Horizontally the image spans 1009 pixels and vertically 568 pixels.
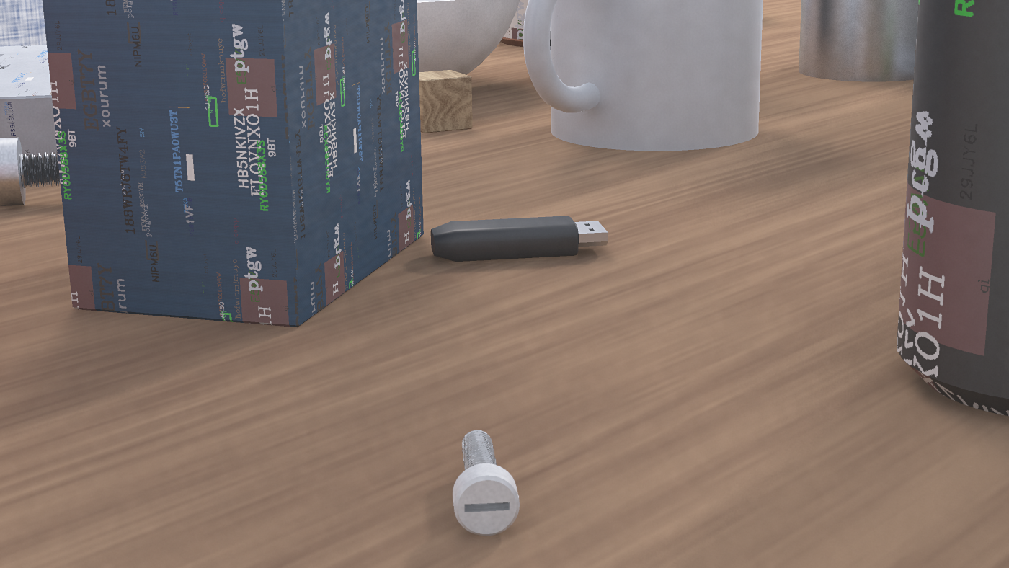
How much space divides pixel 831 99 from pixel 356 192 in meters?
0.353

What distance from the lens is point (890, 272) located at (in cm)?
41.7

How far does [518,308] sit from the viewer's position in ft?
1.275

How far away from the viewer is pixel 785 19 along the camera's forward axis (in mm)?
1005

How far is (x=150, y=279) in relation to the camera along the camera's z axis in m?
0.383

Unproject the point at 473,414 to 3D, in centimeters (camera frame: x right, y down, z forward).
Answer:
(-0.7, 2.8, 31.7)

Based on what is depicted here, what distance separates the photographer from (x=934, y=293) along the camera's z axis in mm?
313

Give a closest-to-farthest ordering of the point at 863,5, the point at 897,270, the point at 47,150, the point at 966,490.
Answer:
the point at 966,490, the point at 897,270, the point at 47,150, the point at 863,5

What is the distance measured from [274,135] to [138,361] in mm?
63

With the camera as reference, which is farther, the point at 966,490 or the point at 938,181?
the point at 938,181

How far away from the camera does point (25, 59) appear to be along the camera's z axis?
2.119 feet

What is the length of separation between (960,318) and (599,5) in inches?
11.69

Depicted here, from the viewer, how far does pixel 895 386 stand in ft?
1.082

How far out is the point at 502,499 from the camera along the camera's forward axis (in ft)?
0.850

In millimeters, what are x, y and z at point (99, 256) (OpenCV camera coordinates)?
(-104, -7, 386)

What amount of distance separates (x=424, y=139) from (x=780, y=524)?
37.3cm

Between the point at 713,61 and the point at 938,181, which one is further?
the point at 713,61

